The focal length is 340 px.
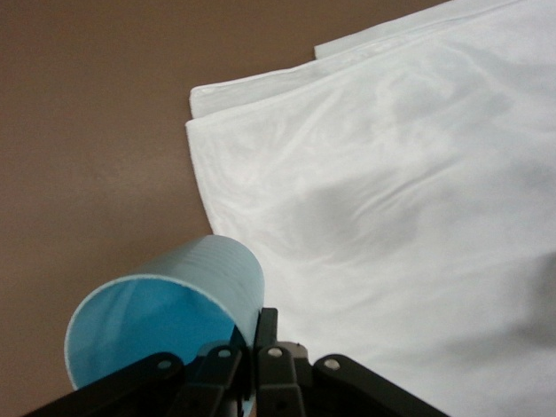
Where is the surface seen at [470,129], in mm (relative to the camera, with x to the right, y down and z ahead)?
(168, -69, 298)

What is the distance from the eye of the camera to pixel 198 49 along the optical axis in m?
0.315

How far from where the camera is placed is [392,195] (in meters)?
0.315

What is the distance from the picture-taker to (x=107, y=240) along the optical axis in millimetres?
355

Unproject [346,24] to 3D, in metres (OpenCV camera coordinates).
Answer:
(0.060, -0.161, 0.300)

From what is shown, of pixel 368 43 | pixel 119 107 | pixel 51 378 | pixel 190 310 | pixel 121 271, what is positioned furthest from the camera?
pixel 51 378

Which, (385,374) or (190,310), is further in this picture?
(385,374)

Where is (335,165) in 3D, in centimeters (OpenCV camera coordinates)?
(5.3, -3.9, 31.5)

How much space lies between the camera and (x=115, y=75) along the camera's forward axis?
32.5 cm

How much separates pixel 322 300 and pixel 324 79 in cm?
20.8

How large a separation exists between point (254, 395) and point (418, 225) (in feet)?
0.783

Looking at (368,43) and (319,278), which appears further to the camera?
(319,278)

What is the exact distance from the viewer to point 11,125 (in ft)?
1.120

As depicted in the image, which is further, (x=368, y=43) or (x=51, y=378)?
(x=51, y=378)

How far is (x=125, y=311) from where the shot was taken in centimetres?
17.3

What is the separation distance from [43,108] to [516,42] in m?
0.433

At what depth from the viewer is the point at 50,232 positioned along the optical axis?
358 mm

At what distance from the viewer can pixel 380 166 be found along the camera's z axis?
1.019ft

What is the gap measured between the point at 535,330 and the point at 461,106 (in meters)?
0.225

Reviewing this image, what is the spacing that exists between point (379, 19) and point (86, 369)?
0.325 meters

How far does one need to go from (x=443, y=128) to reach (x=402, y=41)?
0.083 metres

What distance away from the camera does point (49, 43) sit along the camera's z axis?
0.325 m

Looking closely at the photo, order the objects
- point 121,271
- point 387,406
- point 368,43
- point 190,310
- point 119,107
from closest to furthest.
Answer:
point 387,406 < point 190,310 < point 368,43 < point 119,107 < point 121,271
